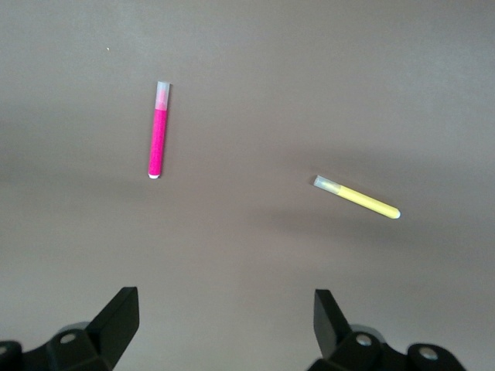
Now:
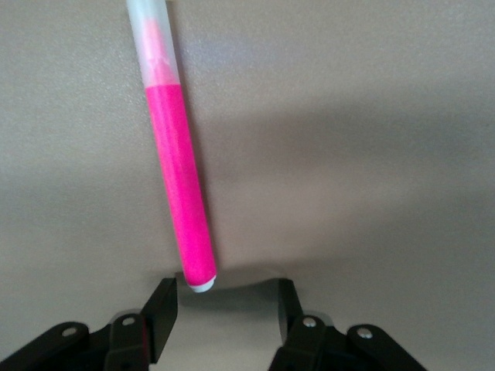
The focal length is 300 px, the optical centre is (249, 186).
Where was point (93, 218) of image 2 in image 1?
[121, 141]
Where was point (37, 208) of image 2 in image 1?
[102, 131]
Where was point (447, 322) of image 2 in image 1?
[232, 214]
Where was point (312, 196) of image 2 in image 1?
[198, 157]
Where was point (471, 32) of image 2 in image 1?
[255, 124]
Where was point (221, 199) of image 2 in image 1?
[168, 149]
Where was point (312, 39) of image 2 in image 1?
[210, 110]
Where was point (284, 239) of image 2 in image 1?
[185, 169]
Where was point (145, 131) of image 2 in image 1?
[150, 119]
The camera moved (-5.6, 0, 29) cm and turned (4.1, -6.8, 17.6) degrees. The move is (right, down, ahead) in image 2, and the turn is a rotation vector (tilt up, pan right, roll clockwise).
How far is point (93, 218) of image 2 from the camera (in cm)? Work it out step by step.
Match in image 1: (121, 141)
Lens distortion: small
With the camera's turn undone = (121, 141) rotated by (-4.1, 6.8, -17.6) degrees = (157, 197)
Disparity in x = 157 - 93 = 64 px
Pixels from centre = 157 - 249 = -92 px
Depth = (focal length * move right - pixels from centre * move ahead) / disparity = (300 * (-5.6) - (-92) * 29) / 64 = (-1680 - (-2668)) / 64 = 988 / 64 = 15.4 cm
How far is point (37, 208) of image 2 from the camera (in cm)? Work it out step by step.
Match in image 1: (102, 131)
Lens distortion: small
With the camera's turn undone = (102, 131) rotated by (-4.1, 6.8, -17.6) degrees = (138, 194)
Disparity in x = 138 - 37 = 101 px
Pixels from centre = 138 - 249 = -111 px
Depth = (focal length * move right - pixels from centre * move ahead) / disparity = (300 * (-5.6) - (-111) * 29) / 101 = (-1680 - (-3219)) / 101 = 1539 / 101 = 15.2 cm
